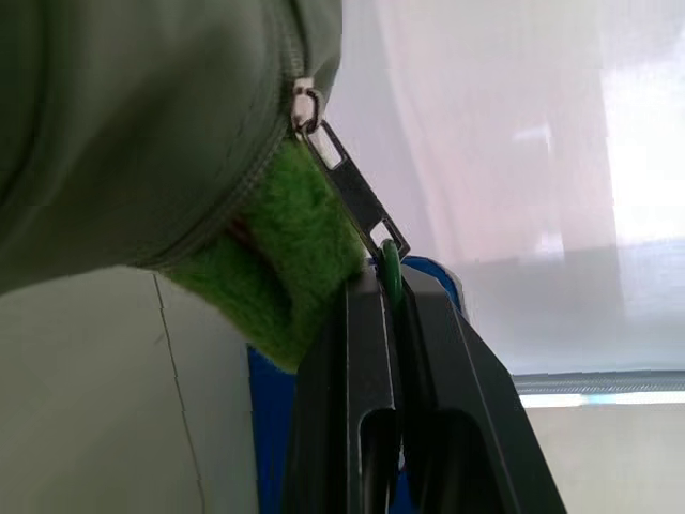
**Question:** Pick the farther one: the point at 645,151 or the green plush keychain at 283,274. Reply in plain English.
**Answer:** The point at 645,151 is deeper.

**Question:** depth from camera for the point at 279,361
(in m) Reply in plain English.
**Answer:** Estimated at 0.103 metres.

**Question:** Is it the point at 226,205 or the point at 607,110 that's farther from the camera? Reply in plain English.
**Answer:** The point at 607,110, by depth.

